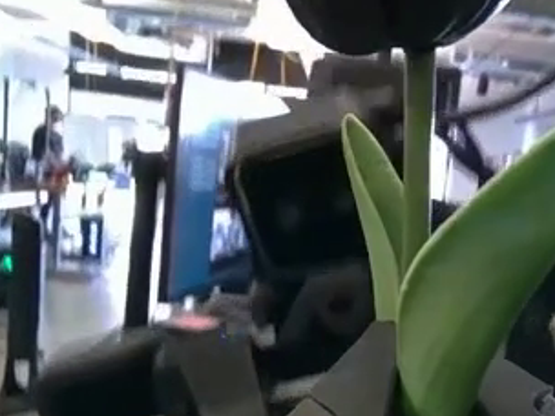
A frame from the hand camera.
the surface at (318, 280) camera distance (centimeters)	18.6
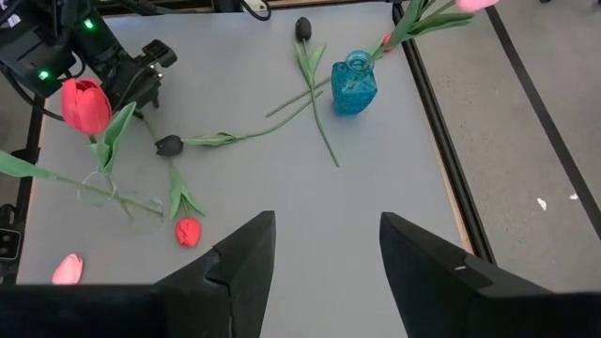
the surface at (337, 284) camera distance (centimeters)	47.4
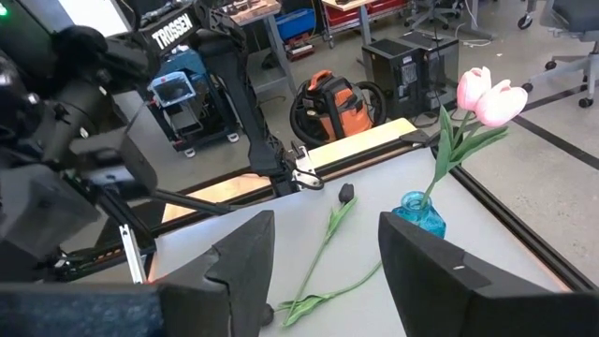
the surface at (561, 72) camera distance (centimeters)	217.8
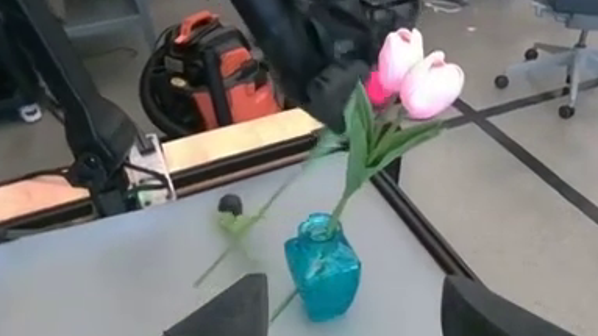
the surface at (53, 175) camera distance (centimeters)	81.6
